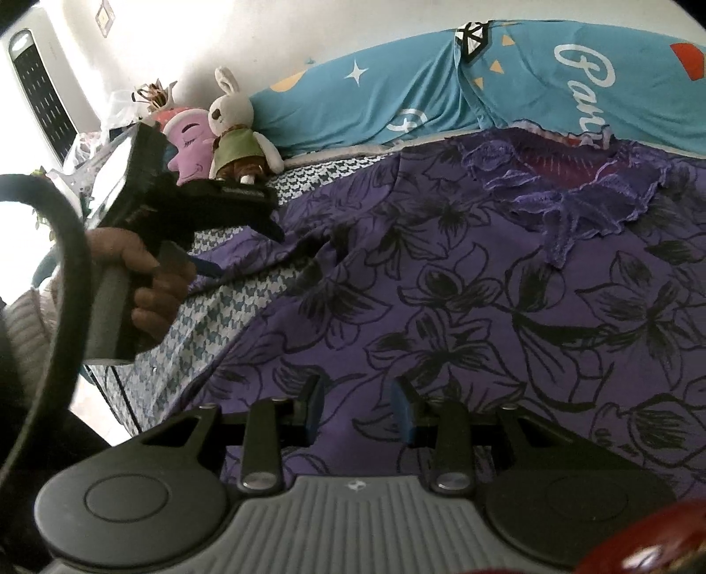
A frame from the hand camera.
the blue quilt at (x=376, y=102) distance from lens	0.48 m.
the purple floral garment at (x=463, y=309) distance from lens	0.23 m.
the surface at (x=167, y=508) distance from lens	0.04 m.
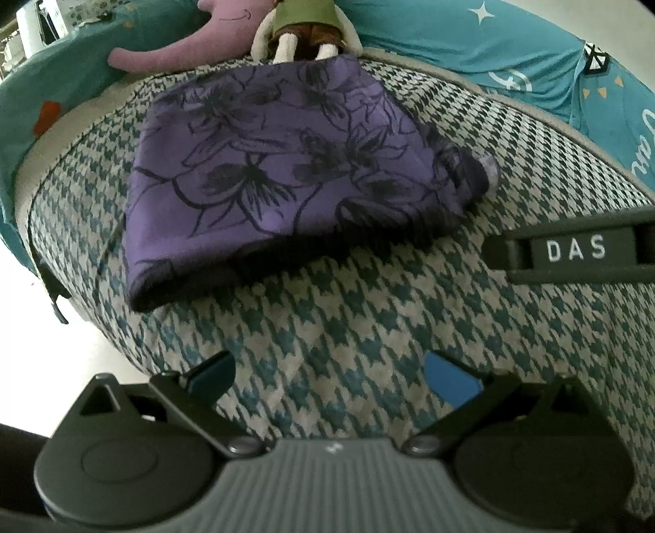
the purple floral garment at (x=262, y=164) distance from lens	0.19 m.
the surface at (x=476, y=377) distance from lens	0.10 m.
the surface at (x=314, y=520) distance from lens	0.04 m.
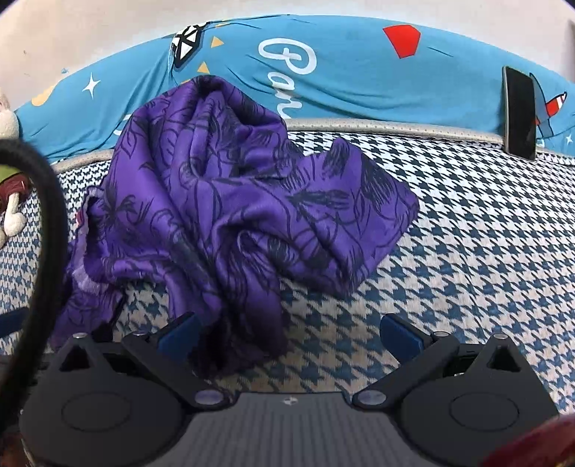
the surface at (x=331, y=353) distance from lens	0.20 m.
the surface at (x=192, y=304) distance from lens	0.17 m.
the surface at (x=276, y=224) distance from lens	0.18 m.
